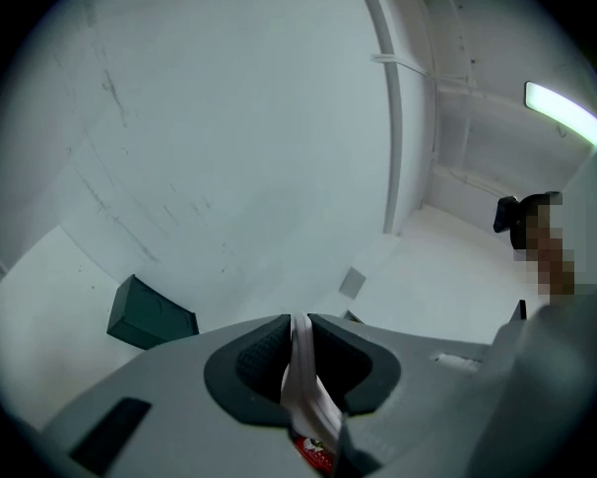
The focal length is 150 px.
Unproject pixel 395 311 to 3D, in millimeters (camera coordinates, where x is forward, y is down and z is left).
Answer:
(964, 568, -750)

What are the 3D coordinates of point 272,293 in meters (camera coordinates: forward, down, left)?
(0.677, 0.257, 0.124)

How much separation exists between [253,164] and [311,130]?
23.9cm

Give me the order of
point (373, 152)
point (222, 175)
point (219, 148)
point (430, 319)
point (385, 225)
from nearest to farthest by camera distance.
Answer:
point (219, 148)
point (222, 175)
point (373, 152)
point (430, 319)
point (385, 225)

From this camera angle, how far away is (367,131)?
60.2 cm

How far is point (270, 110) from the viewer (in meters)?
0.34

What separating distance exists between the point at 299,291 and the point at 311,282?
89mm

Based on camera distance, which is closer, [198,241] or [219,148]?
[219,148]

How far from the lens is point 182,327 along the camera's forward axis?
1.128 ft

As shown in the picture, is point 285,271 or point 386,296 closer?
point 285,271

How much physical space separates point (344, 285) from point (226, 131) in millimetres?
1197

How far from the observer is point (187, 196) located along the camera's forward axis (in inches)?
12.47

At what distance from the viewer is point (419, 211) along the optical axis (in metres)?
1.57

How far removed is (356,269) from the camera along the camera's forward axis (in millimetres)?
1086

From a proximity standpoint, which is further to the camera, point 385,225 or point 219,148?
point 385,225

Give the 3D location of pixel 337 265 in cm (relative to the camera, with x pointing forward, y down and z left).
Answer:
(96.6, 17.8, -26.0)

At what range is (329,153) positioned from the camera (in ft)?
1.73

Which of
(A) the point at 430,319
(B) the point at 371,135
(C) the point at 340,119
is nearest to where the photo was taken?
(C) the point at 340,119

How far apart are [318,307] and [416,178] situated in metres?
1.48

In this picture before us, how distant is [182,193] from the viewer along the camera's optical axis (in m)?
0.31

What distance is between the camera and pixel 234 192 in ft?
1.28

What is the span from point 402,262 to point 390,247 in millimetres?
230

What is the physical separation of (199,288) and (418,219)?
2.11 m
